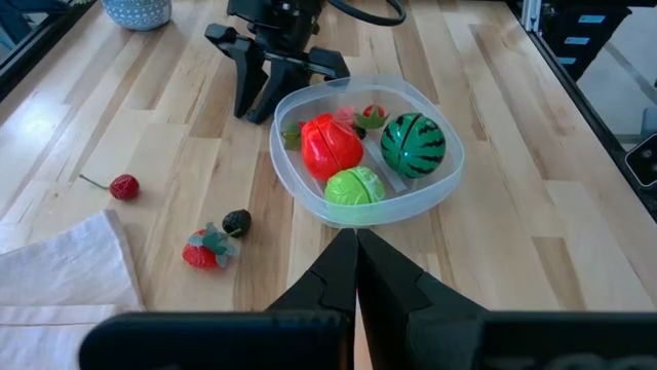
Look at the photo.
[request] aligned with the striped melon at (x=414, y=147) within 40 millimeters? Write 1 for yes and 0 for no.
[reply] 0
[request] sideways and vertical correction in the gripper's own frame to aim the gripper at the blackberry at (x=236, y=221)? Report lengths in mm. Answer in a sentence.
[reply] The sideways and vertical offset from the gripper's axis to the blackberry at (x=236, y=221) is 94 millimeters to the left and 73 millimeters down.
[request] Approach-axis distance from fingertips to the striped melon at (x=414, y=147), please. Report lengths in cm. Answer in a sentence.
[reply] To be level with the striped melon at (x=414, y=147), the gripper must still advance 19.9 centimeters.
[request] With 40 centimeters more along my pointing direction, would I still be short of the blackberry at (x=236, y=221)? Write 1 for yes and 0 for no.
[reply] 0
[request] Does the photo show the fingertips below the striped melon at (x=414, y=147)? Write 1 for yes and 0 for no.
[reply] 1.
